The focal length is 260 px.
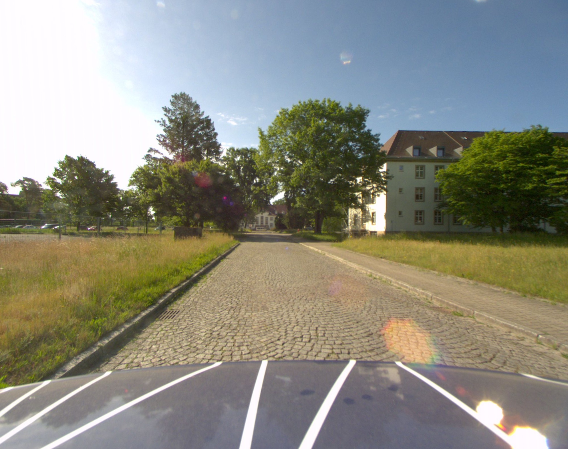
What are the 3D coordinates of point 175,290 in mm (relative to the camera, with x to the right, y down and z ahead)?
(-2771, 1658, 6362)

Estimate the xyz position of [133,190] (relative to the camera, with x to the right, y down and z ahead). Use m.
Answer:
(-22.07, -4.99, 36.60)

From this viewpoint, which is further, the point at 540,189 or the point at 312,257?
the point at 540,189

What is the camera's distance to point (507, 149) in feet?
98.1

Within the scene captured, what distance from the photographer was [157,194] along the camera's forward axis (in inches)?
1317

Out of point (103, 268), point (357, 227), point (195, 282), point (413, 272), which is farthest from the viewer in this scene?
point (357, 227)

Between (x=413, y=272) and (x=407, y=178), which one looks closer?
(x=413, y=272)

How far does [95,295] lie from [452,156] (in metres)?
49.4

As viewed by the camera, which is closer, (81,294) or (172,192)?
(81,294)

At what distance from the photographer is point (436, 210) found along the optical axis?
38226mm

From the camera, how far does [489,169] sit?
104 feet

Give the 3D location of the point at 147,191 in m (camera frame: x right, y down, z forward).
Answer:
(-17.65, -4.15, 32.33)

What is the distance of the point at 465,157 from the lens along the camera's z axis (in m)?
35.0

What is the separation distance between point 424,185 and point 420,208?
12.0ft

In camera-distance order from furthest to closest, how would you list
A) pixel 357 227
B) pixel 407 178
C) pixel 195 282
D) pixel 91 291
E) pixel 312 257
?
pixel 357 227 → pixel 407 178 → pixel 312 257 → pixel 195 282 → pixel 91 291

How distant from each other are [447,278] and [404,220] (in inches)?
1389

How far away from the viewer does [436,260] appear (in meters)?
10.4

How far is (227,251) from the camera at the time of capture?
1631cm

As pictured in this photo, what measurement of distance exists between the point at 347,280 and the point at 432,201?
38.4 m

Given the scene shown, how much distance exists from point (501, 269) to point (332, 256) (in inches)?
312

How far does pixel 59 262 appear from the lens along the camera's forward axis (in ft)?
24.8

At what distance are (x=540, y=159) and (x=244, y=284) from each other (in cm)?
3436

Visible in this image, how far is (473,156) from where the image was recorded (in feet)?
111
